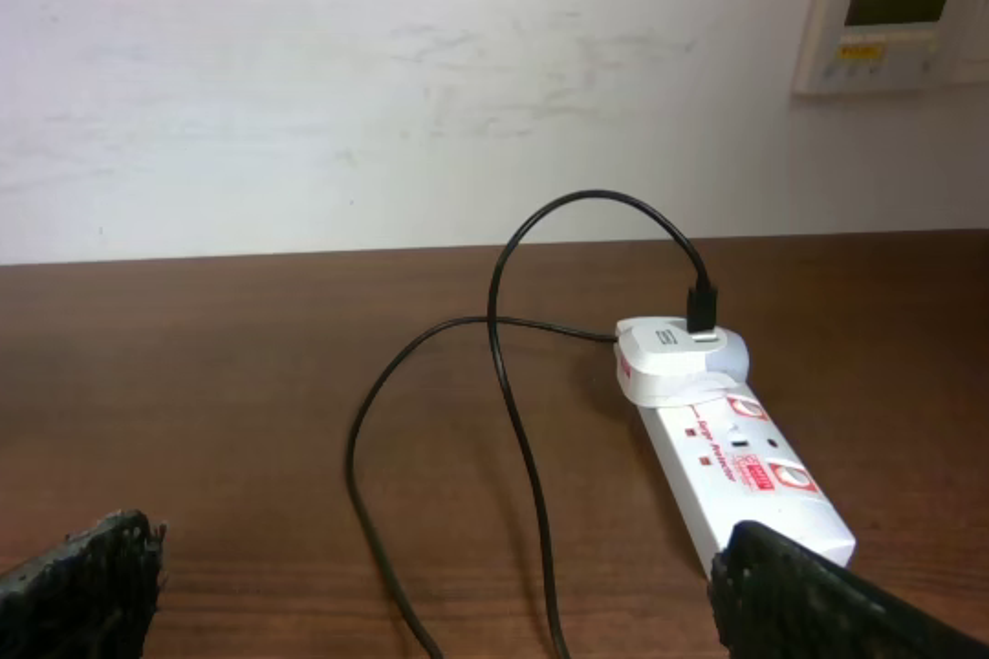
In this image, is the white adapter at (735, 473) less than 0.16 meters from the tips of the fingers? Nope
